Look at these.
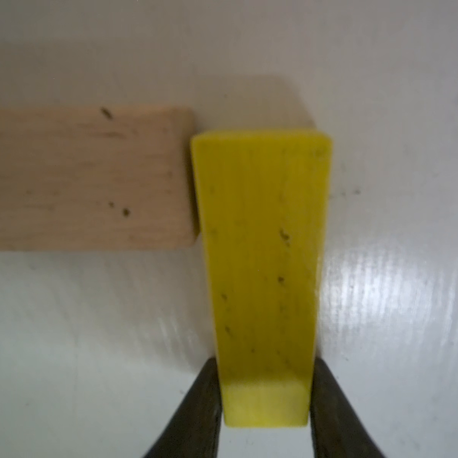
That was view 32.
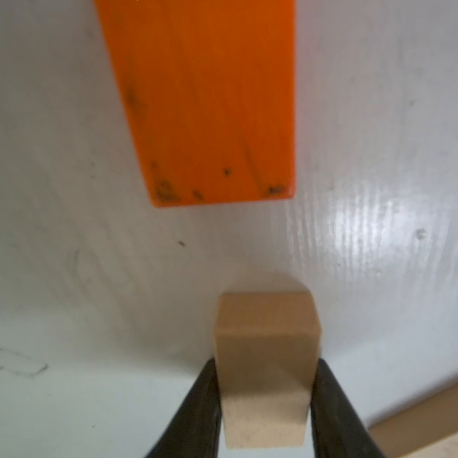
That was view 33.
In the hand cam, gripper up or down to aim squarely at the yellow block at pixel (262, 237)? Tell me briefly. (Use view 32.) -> Needs to go up.
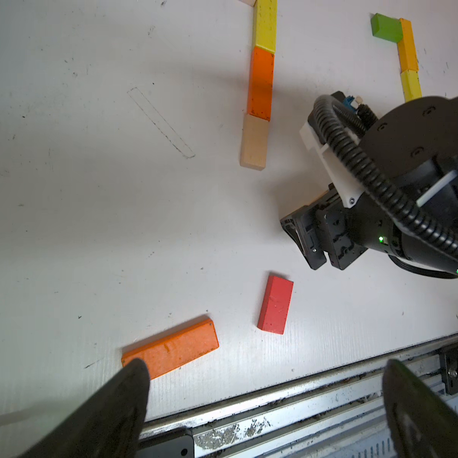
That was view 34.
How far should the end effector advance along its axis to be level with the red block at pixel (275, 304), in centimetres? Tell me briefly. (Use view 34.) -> Around 16.8 cm to go.
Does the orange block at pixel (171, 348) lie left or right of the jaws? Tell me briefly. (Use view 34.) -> The answer is left.
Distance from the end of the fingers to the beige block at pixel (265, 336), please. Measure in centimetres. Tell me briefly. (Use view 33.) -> 3.4 cm in a straight line.
